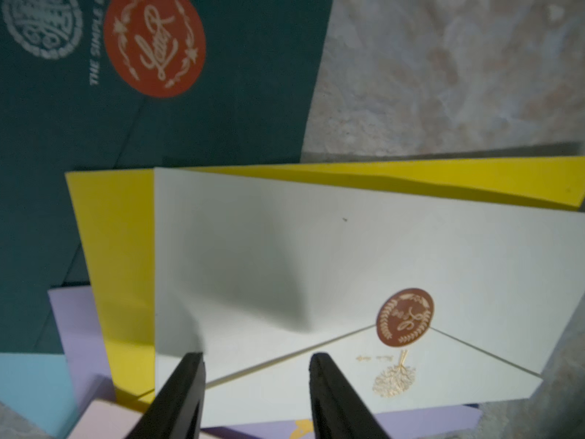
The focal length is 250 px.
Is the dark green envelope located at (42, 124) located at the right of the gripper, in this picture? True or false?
false
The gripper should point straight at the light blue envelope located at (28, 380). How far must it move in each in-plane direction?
0.099 metres to the left; 0.017 metres down
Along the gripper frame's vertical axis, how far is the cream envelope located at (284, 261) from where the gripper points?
0.026 metres up
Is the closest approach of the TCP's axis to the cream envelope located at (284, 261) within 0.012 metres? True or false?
false
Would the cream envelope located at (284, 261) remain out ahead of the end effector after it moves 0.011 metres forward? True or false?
true
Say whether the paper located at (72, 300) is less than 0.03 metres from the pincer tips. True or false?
false
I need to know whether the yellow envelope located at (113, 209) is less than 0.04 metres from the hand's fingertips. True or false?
false
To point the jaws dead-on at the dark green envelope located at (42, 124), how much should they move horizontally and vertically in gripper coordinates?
0.068 metres to the left; 0.079 metres up
